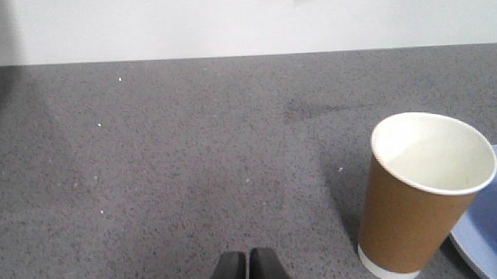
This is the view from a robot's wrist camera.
[request] Please estimate the real-world length of the cup at (419,198), taking its longest visible dimension. Answer in a sentence.
[reply] It measures roughly 0.133 m.
[request] distance camera the cup at (419,198)
Answer in a sentence.
[reply] The cup at (419,198) sits about 0.296 m away.
